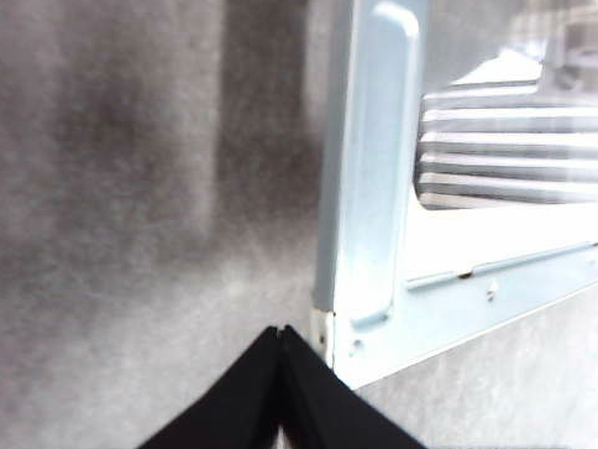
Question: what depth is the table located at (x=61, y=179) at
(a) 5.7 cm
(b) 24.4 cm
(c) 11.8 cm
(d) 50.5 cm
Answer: (c)

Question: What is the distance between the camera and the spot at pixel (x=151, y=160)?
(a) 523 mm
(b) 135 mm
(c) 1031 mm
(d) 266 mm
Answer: (b)

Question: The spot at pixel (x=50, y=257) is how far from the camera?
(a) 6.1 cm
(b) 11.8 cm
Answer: (b)

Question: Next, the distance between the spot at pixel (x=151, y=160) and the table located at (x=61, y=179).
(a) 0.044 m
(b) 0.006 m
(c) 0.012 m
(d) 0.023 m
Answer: (d)

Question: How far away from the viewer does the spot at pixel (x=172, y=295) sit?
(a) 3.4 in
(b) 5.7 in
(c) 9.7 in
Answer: (b)

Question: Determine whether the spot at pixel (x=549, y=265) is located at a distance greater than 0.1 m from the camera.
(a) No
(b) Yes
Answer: (b)

